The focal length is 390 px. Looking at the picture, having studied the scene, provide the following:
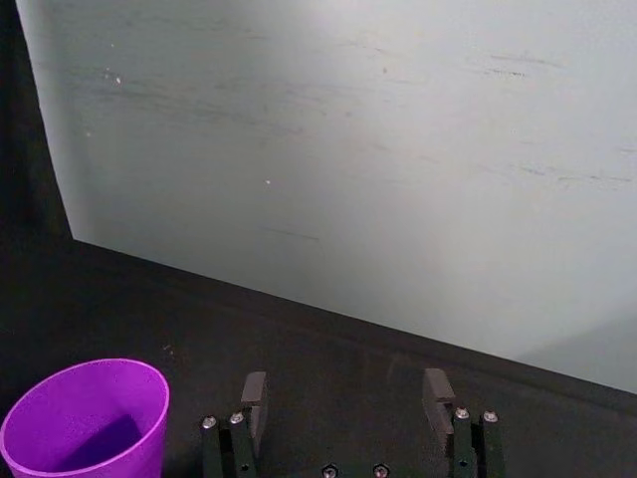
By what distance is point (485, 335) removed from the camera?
0.698m

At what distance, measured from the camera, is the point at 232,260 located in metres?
0.805

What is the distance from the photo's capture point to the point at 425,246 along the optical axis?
67.4 centimetres

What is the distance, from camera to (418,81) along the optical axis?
58.9 cm

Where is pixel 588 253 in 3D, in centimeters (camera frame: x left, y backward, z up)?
(-41.9, -60.0, -2.2)

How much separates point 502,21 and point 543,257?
0.357 metres

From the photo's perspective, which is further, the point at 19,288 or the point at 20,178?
the point at 20,178

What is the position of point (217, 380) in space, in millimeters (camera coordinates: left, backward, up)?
(79, -306, -111)

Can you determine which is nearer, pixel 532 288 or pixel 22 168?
pixel 532 288

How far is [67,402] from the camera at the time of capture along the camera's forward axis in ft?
0.615

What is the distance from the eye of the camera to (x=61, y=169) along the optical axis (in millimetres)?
859

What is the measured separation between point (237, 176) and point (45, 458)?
59.7 cm

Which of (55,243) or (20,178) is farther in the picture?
(20,178)

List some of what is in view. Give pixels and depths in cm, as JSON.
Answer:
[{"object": "cup", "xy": [86, 419], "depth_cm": 19.5}]

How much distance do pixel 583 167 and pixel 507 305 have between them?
0.814 feet

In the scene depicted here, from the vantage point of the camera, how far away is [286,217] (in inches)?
28.90

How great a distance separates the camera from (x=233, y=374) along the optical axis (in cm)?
31.4

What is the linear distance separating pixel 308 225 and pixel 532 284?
395 millimetres
